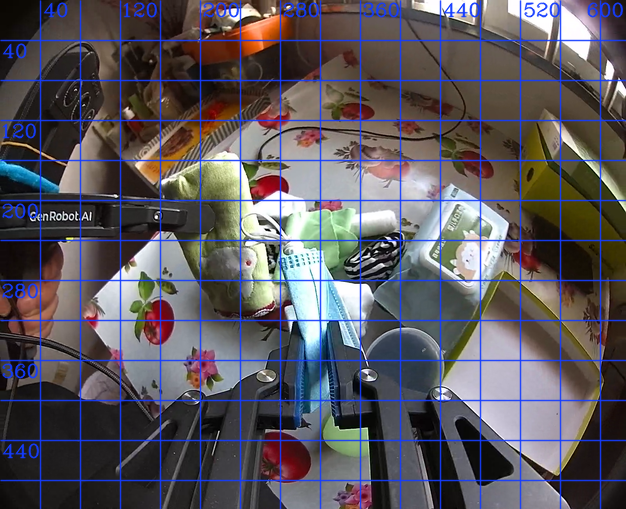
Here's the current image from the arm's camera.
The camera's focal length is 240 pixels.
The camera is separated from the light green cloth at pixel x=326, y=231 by 24 centimetres.
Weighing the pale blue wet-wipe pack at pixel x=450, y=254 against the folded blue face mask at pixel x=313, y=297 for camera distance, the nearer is the folded blue face mask.
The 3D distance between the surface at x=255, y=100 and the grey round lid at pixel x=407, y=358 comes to 56 centimetres.
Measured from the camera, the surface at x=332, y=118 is 40 centimetres away.
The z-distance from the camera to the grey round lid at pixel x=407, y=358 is 18 centimetres.
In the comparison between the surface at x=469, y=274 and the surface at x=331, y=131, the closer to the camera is the surface at x=469, y=274.
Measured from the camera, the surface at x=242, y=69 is 43 centimetres away.
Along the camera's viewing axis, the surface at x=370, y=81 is 43 centimetres out.
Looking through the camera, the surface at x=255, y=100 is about 44 centimetres away.
